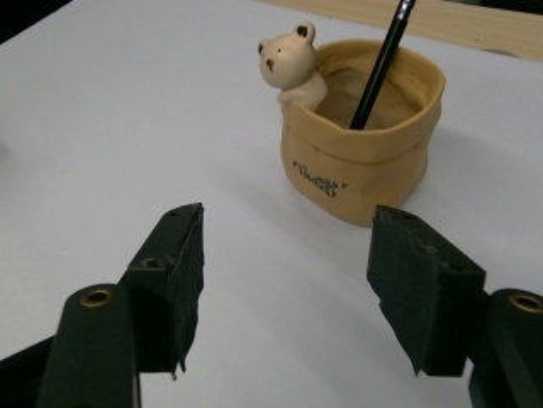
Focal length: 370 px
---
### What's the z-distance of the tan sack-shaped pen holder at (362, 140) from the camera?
16.5 centimeters

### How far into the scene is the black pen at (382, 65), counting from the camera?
19.0 centimeters

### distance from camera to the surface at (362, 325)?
18.9 centimeters

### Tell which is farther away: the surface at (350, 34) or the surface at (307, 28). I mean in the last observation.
the surface at (350, 34)

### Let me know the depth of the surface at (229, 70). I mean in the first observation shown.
34.7 centimeters

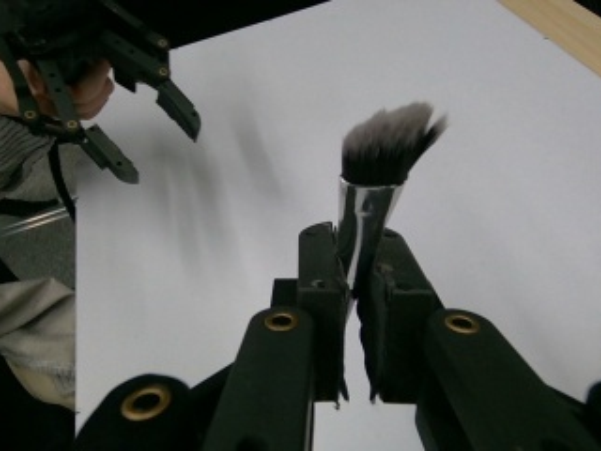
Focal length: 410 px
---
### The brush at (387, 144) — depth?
6.8 centimeters

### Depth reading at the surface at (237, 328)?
29.3 centimeters

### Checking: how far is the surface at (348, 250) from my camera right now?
8.5 centimeters

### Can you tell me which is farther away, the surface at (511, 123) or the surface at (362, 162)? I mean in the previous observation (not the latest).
the surface at (511, 123)

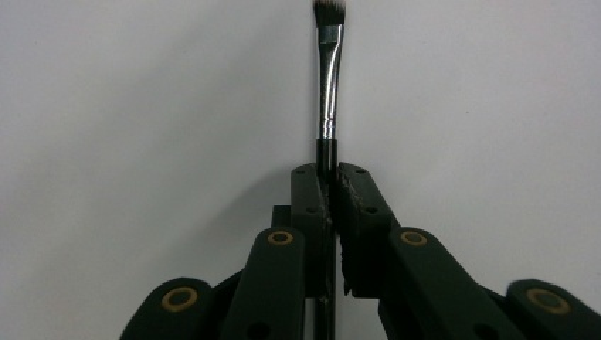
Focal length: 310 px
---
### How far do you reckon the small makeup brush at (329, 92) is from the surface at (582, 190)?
10.0 centimeters

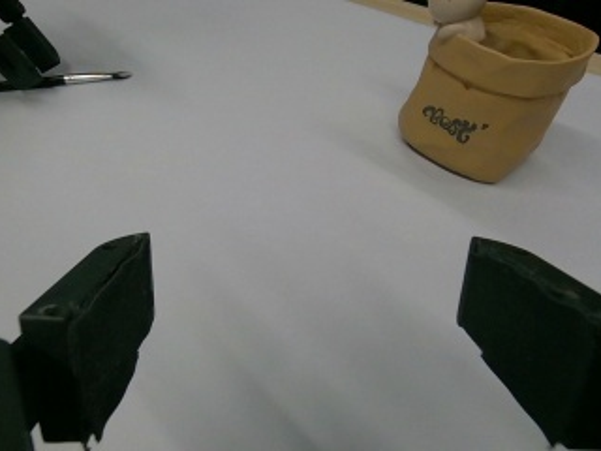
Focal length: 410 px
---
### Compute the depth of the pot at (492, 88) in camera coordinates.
21.6 centimeters

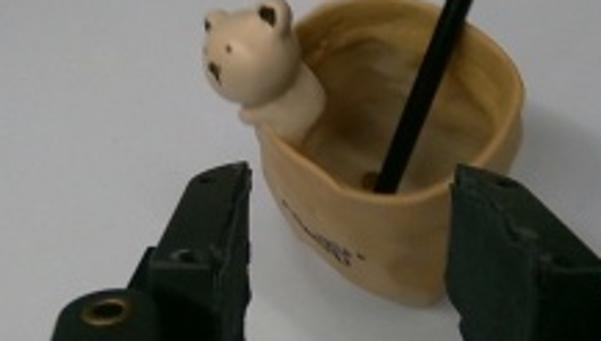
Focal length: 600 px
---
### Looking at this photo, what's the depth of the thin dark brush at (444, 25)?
17.0 centimeters

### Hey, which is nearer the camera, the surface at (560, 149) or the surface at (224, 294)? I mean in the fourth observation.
the surface at (224, 294)

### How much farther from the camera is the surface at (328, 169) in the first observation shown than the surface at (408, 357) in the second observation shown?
11.7 centimeters

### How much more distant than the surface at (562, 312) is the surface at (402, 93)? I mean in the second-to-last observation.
25.5 centimeters

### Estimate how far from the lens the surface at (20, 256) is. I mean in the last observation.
26.1 centimeters

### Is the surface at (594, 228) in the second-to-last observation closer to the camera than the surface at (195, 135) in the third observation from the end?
no

